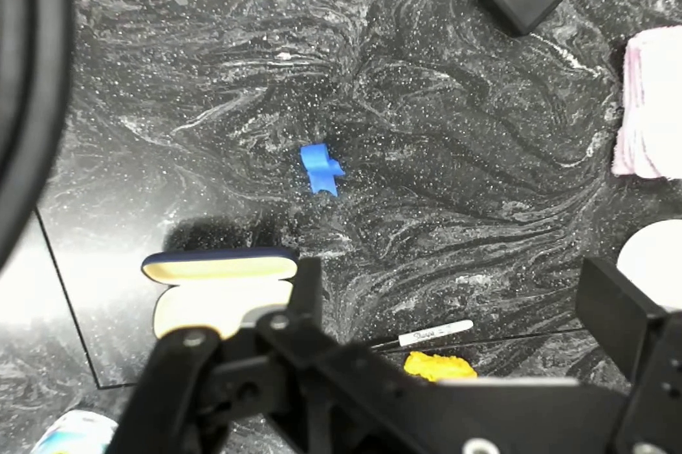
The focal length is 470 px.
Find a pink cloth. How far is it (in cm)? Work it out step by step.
Position in the image: (664, 60)
Endpoints: (652, 177), (669, 27)
Apparent span = √((669 - 652)² + (177 - 27)²) = 151 px
Physical span ≈ 14.2 cm
Depth = focal length × physical span / apparent span = 470 × 14.2 / 151 = 44.2 cm
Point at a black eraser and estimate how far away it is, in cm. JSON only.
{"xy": [524, 8], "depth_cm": 44.1}
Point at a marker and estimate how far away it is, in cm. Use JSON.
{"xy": [411, 338], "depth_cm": 55.3}
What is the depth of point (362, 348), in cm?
9.7
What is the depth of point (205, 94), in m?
0.46
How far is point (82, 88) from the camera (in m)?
0.45
